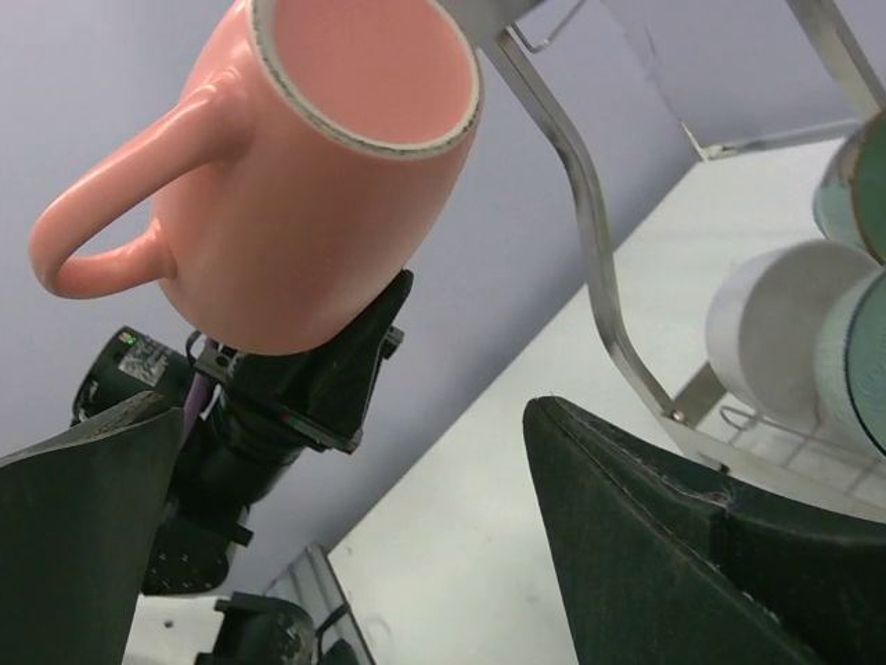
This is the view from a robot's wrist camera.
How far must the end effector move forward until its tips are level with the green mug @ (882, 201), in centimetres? ~19.9 cm
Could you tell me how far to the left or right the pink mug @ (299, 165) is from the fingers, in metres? 0.010 m left
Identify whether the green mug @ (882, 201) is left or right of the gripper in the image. right
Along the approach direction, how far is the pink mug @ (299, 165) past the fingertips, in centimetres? ~2.9 cm
